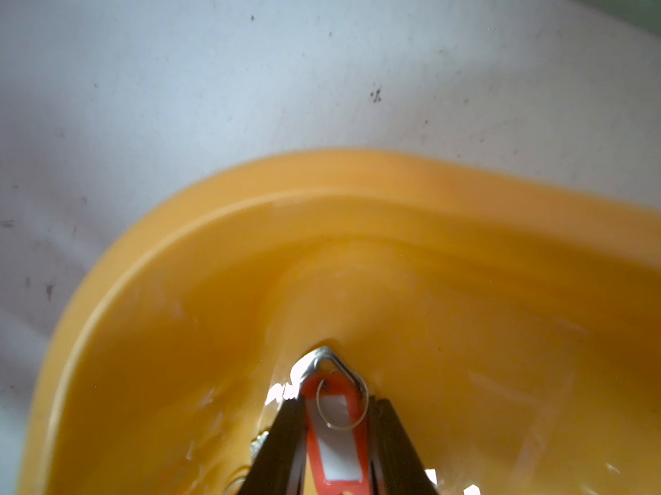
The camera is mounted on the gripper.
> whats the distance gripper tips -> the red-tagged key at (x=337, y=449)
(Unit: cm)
Distance is 0.9 centimetres.
